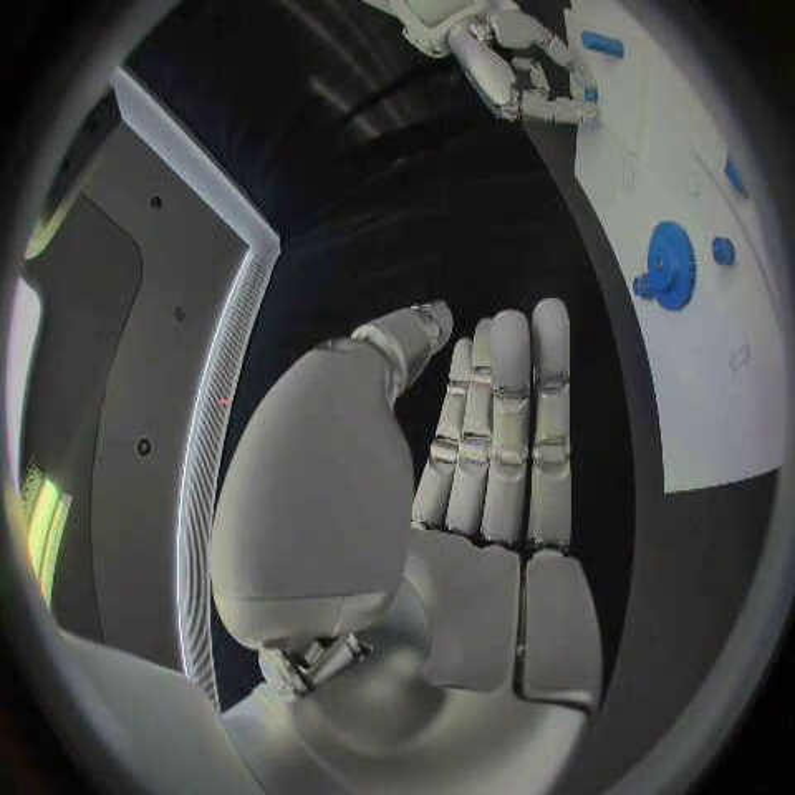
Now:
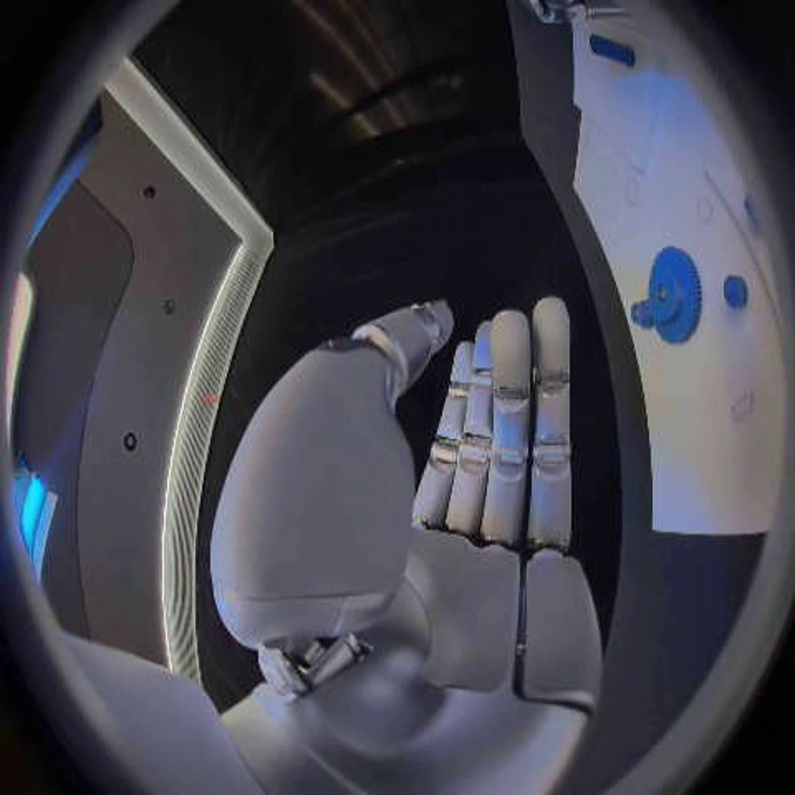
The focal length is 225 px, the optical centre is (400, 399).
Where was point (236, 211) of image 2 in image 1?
[241, 218]
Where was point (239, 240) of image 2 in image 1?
[246, 246]
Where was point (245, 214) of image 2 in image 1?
[251, 221]
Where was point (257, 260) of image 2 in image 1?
[265, 265]
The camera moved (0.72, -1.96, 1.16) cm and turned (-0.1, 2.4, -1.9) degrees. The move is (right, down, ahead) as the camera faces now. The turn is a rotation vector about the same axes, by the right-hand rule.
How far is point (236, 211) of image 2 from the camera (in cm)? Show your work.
Same point in image 1: (241, 218)
Lens distortion: too large to triangulate
Depth ≈ 120.0 cm
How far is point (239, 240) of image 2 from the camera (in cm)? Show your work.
Same point in image 1: (246, 246)
Lens distortion: too large to triangulate
Depth ≈ 127.2 cm
